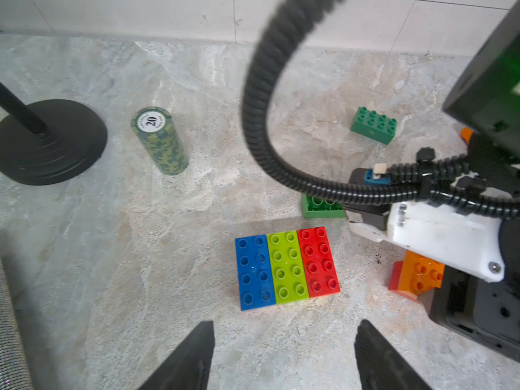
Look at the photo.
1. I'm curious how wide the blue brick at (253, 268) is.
Around 3.0 centimeters.
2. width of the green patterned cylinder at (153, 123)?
Around 3.6 centimeters.
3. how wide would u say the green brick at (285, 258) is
Around 3.0 centimeters.
